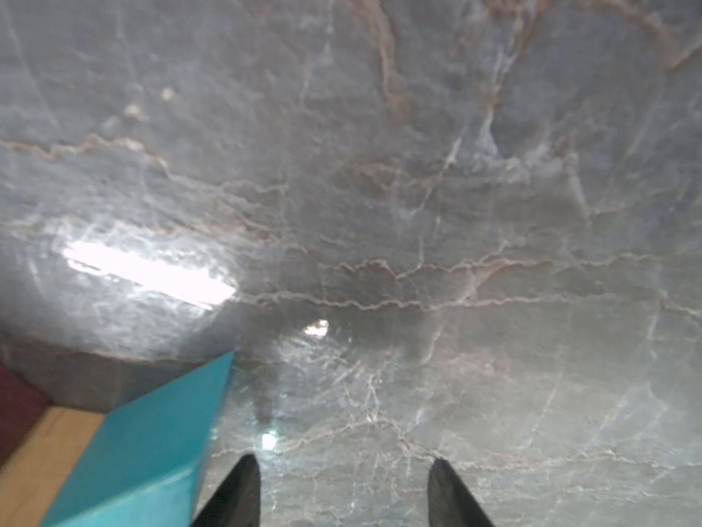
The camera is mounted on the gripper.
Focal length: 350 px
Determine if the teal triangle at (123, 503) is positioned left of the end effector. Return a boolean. True
